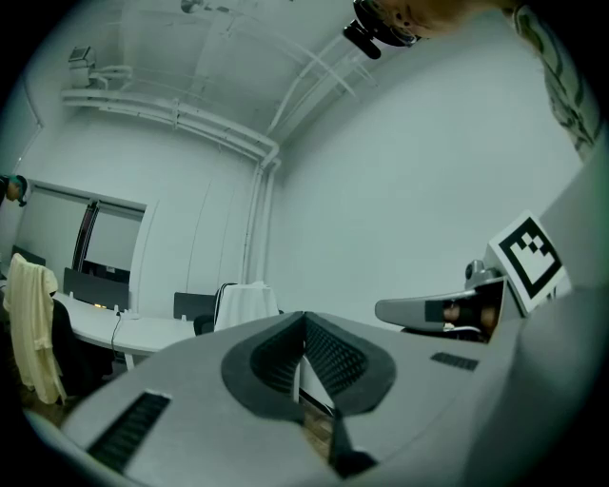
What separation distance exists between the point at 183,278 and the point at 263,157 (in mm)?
1826

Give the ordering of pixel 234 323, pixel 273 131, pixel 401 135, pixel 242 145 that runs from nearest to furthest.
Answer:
pixel 234 323, pixel 401 135, pixel 242 145, pixel 273 131

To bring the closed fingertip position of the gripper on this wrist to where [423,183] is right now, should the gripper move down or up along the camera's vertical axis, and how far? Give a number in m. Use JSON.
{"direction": "up", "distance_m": 0.418}

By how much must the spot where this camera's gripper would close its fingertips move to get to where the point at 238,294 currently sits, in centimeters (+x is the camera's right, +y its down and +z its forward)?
(-32.8, 19.8, 51.9)

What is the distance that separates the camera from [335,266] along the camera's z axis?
1.132 meters

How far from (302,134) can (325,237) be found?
1.960 meters

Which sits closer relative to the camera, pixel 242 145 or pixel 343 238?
pixel 343 238

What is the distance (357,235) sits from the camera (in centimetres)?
102.8

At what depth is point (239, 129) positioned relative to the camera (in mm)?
1351

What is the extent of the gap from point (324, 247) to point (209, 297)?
3.767 feet

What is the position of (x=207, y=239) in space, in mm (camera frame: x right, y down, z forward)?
(-1022, -30, 1341)

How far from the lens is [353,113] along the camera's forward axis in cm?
124.6

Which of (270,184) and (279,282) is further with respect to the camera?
(270,184)

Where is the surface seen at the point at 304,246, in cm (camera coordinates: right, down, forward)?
(-1.2, 5.0, 148.7)

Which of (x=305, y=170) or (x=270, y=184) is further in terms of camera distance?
(x=270, y=184)

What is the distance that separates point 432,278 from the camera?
0.602 m

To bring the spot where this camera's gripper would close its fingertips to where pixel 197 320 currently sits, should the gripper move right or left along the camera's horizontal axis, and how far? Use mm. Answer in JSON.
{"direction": "left", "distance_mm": 525}

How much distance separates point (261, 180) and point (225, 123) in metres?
0.859

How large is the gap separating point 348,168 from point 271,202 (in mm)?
1177

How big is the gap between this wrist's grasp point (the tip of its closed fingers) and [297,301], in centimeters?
141.3

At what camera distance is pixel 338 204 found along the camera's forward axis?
122.9 cm

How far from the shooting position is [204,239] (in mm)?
1315

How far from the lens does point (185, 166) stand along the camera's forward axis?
126.3 cm

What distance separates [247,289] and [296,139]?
2.573m

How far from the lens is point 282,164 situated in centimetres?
228.5

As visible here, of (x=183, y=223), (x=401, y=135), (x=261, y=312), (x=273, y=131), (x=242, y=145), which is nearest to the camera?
(x=261, y=312)

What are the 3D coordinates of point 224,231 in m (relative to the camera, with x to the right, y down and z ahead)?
(-0.901, -0.117, 1.470)
